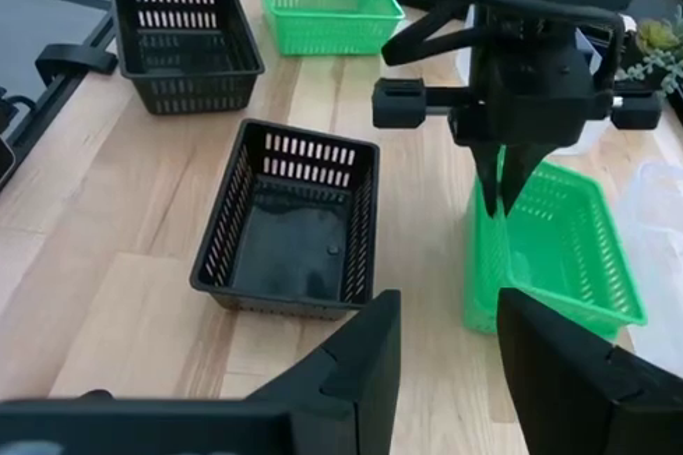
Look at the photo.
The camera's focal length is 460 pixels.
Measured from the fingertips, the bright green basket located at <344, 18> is 441 millimeters away.
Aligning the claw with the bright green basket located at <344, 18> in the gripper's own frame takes 76 millimeters to the left and 95 millimeters up.
